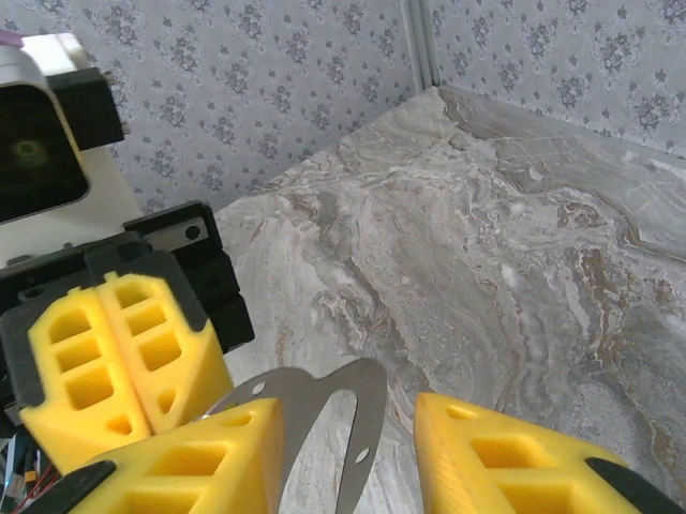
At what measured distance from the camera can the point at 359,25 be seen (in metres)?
0.74

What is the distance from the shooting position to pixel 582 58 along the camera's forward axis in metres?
0.56

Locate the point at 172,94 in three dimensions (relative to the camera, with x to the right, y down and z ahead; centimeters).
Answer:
(-26.7, -25.3, 64.5)

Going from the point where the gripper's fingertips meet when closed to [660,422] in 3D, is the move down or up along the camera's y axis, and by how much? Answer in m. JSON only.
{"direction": "down", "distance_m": 0.092}

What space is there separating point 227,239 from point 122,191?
512 millimetres

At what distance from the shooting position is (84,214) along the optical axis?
151 millimetres

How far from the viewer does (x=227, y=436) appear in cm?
7.2

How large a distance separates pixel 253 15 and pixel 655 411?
711 mm

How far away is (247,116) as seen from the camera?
72.2 centimetres

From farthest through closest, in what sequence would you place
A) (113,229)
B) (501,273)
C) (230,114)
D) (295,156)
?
(295,156) > (230,114) > (501,273) > (113,229)

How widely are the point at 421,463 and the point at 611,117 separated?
64.5 centimetres

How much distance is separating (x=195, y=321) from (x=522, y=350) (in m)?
0.35

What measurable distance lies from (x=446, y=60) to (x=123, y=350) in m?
0.84

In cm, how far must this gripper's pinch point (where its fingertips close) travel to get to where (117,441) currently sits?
5.6

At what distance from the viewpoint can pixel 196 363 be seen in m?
0.11

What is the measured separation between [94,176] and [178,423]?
92 millimetres

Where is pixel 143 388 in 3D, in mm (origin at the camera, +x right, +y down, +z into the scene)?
(-52, 34, 108)

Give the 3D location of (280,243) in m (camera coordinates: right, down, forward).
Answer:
(-0.093, -0.020, 0.611)

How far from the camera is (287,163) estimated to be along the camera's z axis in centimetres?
80.8

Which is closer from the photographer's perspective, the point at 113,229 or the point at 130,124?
the point at 113,229

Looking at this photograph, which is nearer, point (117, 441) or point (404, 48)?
point (117, 441)

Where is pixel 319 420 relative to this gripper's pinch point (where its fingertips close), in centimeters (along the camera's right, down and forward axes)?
(-2.5, 12.2, 31.0)

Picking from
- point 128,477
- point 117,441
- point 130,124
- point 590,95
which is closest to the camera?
point 128,477

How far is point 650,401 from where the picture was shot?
13.08 inches

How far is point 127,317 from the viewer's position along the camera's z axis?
0.403 feet

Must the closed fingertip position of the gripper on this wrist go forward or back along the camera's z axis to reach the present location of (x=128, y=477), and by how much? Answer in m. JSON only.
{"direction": "back", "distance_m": 0.032}

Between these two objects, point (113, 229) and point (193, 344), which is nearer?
point (193, 344)
